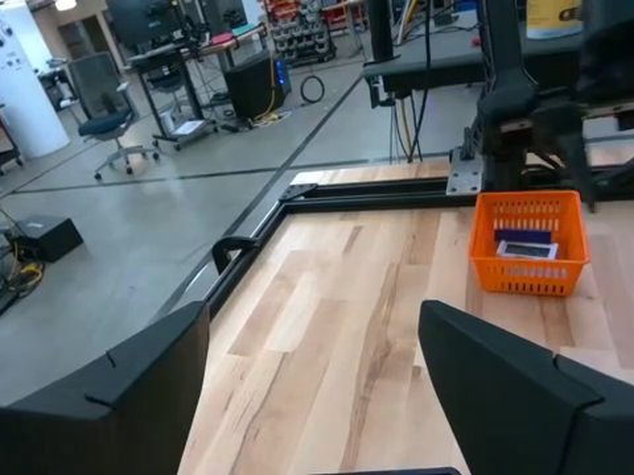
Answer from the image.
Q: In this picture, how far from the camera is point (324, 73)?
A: 6.03 metres
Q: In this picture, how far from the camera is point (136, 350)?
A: 0.07 metres
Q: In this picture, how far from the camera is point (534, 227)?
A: 0.59 metres
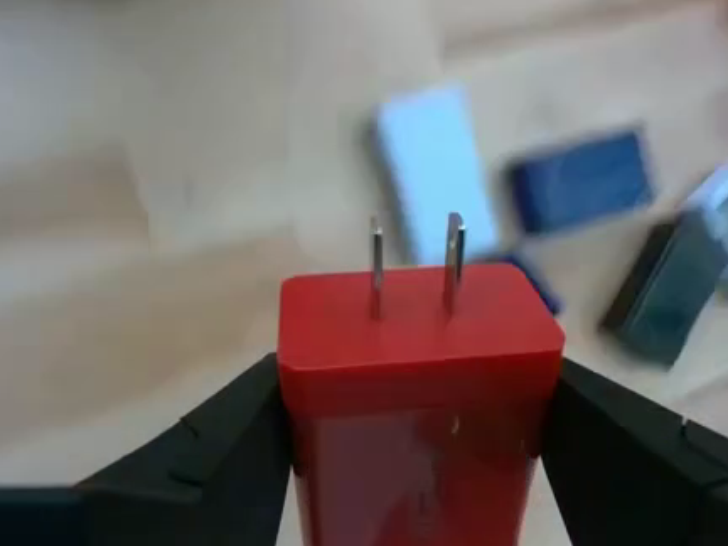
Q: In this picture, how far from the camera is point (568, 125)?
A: 0.24 metres
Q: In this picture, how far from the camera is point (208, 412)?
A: 0.08 metres
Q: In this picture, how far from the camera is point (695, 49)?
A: 0.26 metres
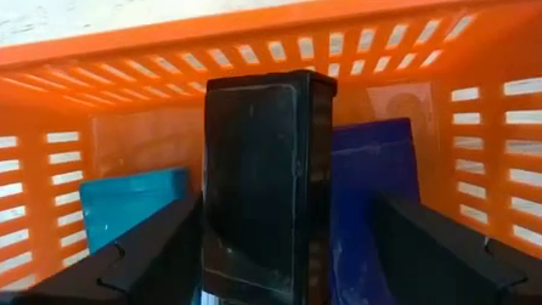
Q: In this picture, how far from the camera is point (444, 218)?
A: 0.09 metres
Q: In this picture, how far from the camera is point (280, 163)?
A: 0.10 metres
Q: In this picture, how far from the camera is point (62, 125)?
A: 0.13 metres
